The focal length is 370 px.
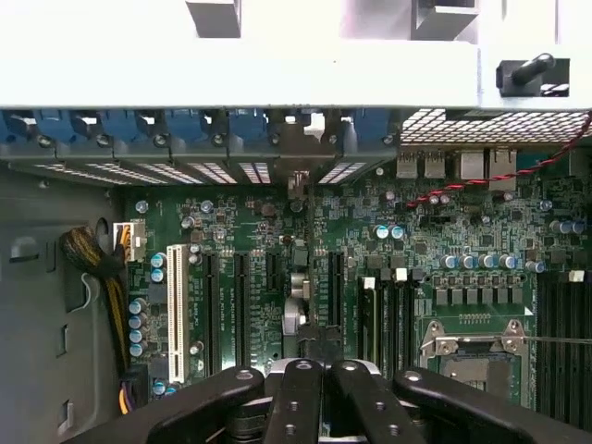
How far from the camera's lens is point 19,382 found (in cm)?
15.0

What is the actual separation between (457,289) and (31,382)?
237 millimetres

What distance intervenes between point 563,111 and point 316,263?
0.536 feet

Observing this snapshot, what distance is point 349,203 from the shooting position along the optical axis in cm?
24.0

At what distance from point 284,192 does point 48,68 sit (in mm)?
162

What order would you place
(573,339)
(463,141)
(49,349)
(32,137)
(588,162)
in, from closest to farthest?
1. (32,137)
2. (49,349)
3. (463,141)
4. (588,162)
5. (573,339)

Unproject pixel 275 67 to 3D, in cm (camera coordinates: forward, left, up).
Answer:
(8.9, 0.5, 3.9)

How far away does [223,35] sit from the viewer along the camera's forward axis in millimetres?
247

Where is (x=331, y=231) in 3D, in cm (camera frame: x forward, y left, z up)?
(24.0, -2.4, -0.3)

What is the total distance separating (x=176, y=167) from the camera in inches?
6.14

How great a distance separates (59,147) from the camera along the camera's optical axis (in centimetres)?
12.6

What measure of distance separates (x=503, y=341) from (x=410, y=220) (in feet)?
0.34

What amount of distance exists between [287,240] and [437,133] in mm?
110

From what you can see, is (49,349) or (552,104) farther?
(49,349)

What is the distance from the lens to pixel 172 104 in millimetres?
88

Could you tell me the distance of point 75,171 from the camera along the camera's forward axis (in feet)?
0.53

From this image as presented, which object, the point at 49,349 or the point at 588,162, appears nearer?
the point at 49,349

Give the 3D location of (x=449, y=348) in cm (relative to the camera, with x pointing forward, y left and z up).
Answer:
(23.8, -10.1, -8.0)

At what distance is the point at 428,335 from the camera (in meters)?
0.24

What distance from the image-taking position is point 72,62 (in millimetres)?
86

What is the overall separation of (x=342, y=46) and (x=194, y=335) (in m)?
0.20

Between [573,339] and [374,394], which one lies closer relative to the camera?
[374,394]

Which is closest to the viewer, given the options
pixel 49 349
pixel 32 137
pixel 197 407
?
pixel 197 407
